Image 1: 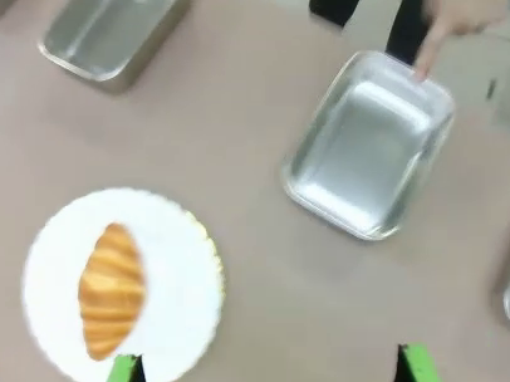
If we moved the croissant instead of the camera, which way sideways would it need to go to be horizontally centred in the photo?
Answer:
Right
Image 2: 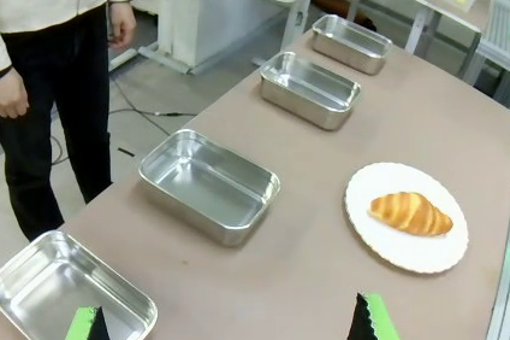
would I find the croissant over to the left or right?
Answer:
Right
